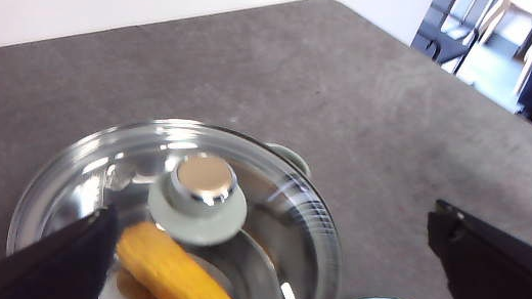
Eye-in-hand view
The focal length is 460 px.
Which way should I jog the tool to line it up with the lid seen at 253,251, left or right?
left
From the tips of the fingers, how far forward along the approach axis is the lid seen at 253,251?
27.1 centimetres
